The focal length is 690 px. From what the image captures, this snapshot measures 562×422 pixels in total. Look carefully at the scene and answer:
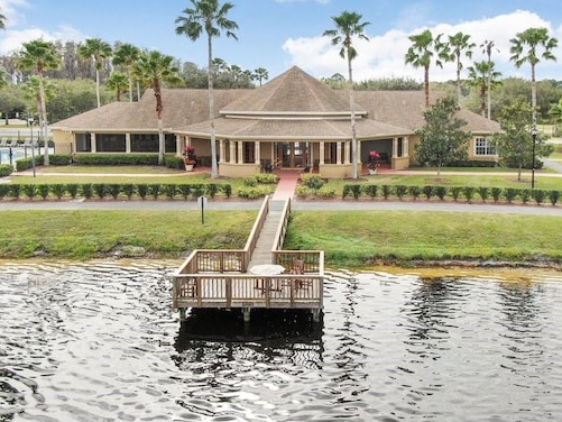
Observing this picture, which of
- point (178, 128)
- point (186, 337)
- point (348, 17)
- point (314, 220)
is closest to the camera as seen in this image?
point (186, 337)

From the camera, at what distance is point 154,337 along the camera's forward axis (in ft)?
70.0

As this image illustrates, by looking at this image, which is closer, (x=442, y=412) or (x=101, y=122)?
(x=442, y=412)

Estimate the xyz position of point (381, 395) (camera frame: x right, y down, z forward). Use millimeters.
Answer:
(2554, 4668, 17303)

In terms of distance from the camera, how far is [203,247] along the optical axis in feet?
107

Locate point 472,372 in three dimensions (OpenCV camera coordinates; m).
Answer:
(5.23, 4.39, 18.66)

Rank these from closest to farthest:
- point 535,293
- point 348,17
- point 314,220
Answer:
point 535,293 → point 314,220 → point 348,17

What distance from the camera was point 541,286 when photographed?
27227 mm

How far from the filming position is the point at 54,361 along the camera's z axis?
19.3 meters

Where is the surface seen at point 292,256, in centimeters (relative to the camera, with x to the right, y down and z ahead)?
(44, 179, 2705)

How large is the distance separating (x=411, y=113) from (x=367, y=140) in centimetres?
745

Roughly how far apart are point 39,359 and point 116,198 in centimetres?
2186

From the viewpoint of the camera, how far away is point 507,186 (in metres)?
45.1

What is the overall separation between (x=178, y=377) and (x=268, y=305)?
472 cm

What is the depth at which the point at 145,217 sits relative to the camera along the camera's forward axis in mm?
36098

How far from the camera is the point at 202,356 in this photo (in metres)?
20.0

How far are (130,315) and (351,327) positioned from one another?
7.45 m

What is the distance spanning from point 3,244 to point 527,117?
3390cm

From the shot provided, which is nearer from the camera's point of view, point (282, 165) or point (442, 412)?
point (442, 412)

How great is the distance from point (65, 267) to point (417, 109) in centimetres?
4048

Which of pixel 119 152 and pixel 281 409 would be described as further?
pixel 119 152

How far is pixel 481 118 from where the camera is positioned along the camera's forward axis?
61589mm

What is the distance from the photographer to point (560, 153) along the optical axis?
73.9 meters
